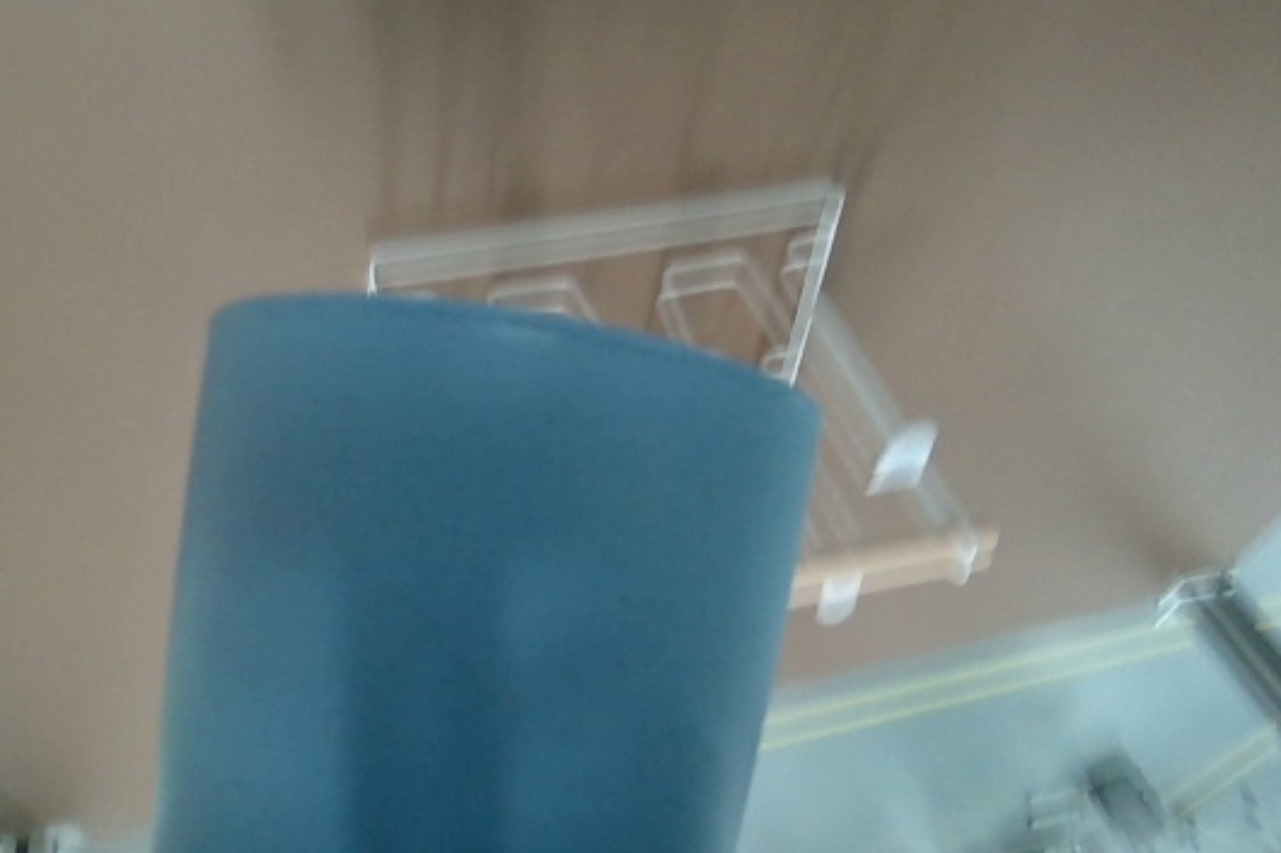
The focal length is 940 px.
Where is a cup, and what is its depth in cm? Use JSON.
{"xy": [472, 687], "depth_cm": 12.4}
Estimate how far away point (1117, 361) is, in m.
0.606
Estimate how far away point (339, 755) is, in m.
0.126
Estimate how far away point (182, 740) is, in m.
0.141
